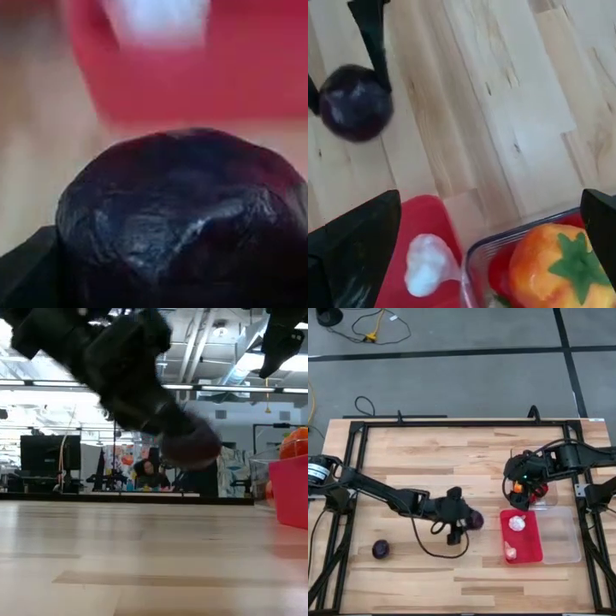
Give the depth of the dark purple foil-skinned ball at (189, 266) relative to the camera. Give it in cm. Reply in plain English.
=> The dark purple foil-skinned ball at (189, 266) lies at roughly 8.5cm from the camera.
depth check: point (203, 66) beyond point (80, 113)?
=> no
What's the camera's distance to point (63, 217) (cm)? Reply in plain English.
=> The z-distance from the camera to point (63, 217) is 10.1cm.
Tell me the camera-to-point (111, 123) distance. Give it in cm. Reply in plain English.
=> Point (111, 123) is at a depth of 24.0cm.
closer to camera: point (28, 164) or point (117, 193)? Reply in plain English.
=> Measured from the camera, the closer of point (28, 164) and point (117, 193) is point (117, 193).
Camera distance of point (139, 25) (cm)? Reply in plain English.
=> The camera sees point (139, 25) at a depth of 22.7cm.
